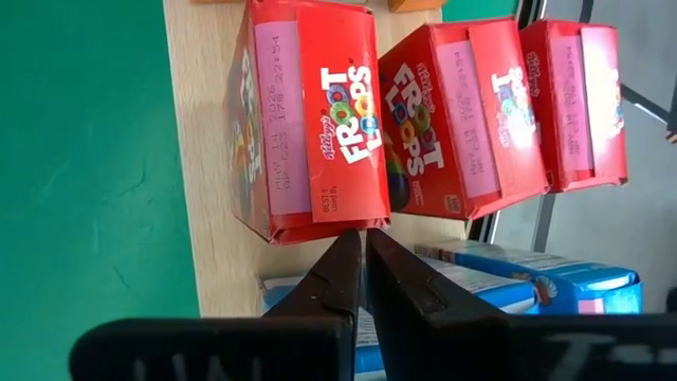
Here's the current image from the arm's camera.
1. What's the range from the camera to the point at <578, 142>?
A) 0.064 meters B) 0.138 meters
B
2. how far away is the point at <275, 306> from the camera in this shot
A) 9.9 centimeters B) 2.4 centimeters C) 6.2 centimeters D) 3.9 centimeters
C
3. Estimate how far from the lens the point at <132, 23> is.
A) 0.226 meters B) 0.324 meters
B
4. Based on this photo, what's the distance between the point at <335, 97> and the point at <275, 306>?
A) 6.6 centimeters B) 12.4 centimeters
A
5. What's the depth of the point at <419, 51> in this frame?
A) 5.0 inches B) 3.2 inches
A
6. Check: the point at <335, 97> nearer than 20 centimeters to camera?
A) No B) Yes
B
